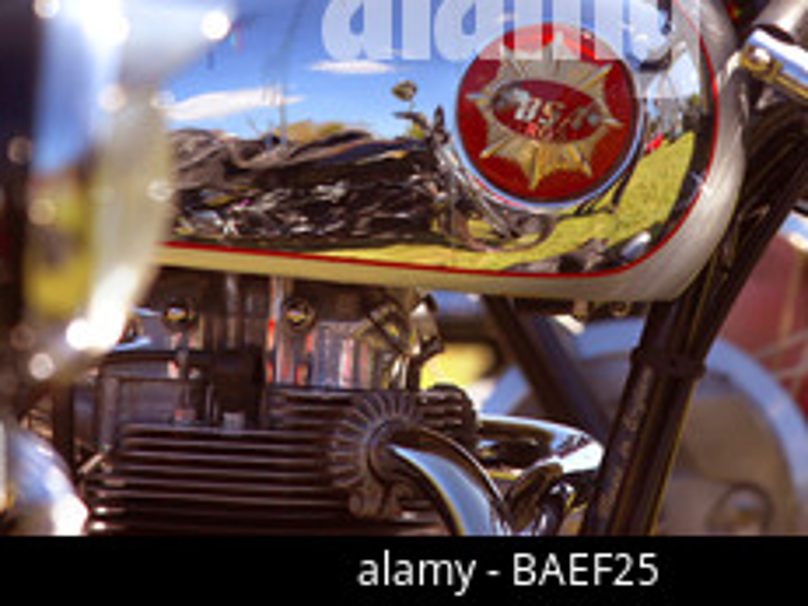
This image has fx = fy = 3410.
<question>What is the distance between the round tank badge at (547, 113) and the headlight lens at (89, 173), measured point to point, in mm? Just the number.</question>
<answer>380</answer>
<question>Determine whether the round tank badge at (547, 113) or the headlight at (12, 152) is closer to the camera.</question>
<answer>headlight</answer>
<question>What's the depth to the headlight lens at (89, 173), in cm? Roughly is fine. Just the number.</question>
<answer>157</answer>
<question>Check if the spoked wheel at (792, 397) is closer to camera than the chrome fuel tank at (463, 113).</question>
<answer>Nope</answer>
